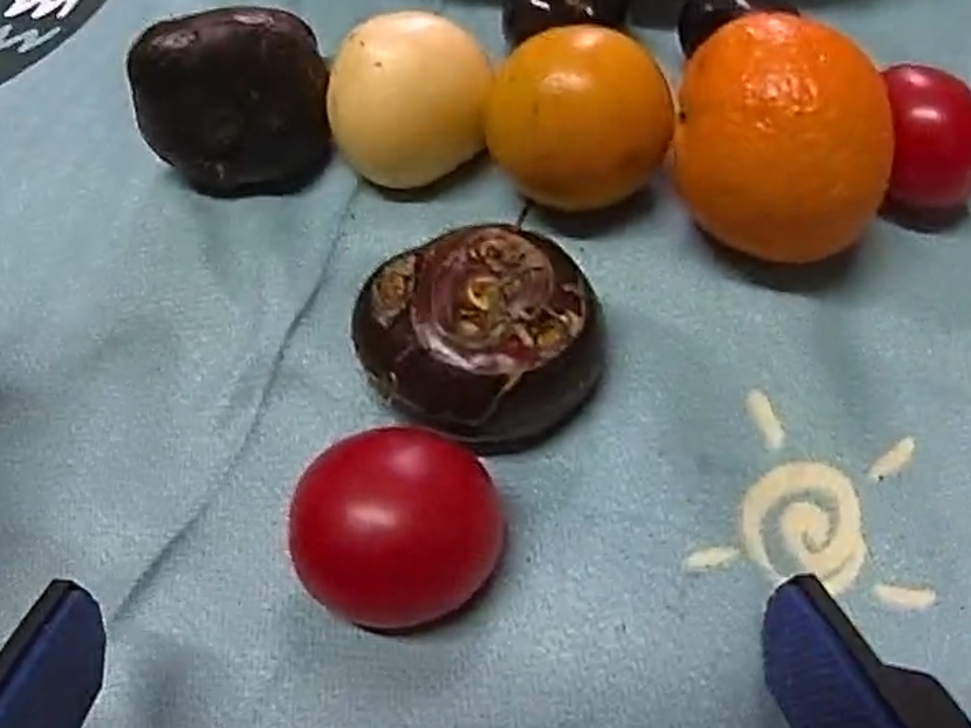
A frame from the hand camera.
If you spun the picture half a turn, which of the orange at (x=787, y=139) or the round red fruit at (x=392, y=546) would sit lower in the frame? the orange
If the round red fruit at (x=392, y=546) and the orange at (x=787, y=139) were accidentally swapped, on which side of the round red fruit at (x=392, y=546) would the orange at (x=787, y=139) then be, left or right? left
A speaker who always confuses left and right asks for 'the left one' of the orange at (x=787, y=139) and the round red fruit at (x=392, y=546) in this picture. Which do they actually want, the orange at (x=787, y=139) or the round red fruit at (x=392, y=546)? the orange
